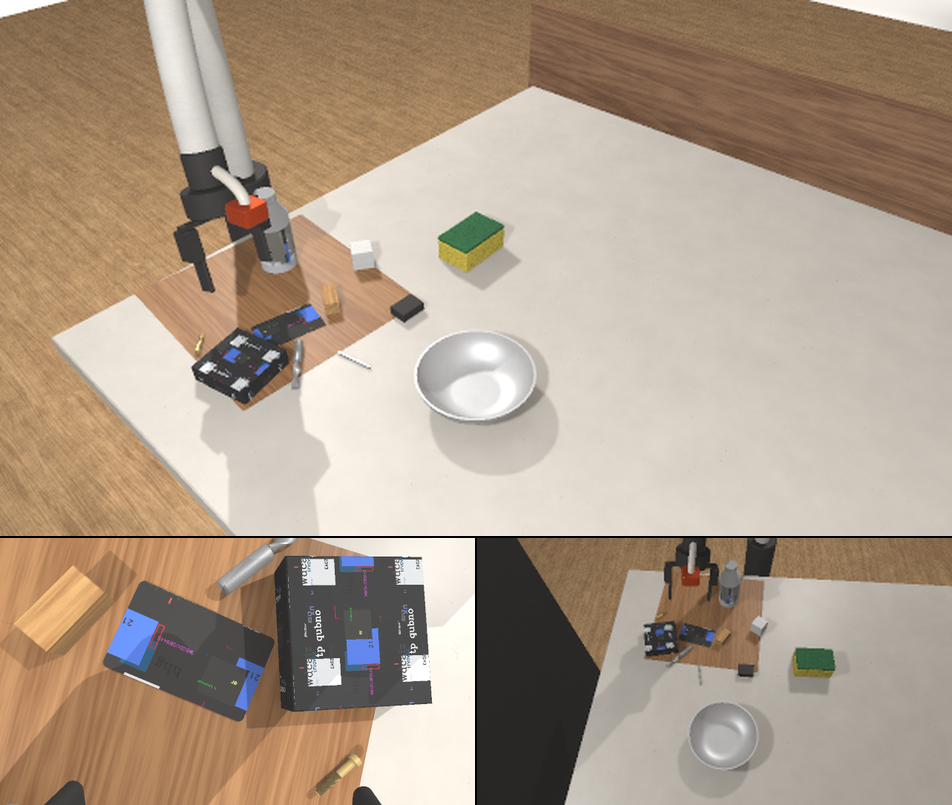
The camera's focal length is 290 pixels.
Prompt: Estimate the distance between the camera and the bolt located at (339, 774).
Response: ~16.8 centimetres

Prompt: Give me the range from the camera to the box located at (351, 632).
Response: ~15.2 centimetres

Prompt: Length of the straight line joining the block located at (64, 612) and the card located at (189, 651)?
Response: ~6.5 centimetres

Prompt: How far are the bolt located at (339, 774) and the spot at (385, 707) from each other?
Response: ~5.2 centimetres

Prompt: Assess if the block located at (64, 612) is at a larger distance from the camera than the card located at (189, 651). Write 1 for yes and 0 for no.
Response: 0

